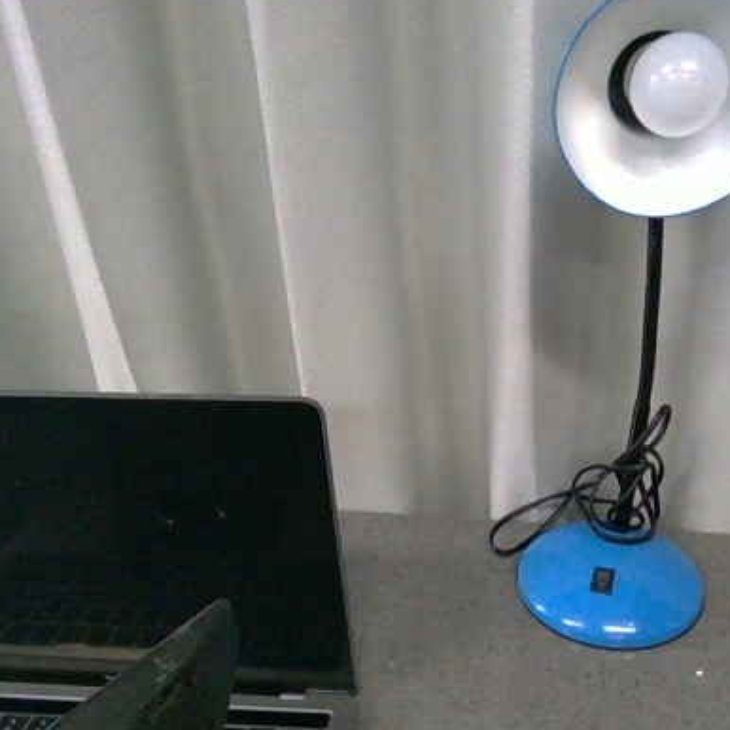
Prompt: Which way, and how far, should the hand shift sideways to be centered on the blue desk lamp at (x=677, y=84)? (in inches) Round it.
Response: 4 inches to the right.

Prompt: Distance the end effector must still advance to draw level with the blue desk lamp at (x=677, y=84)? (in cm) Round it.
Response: 33 centimeters.

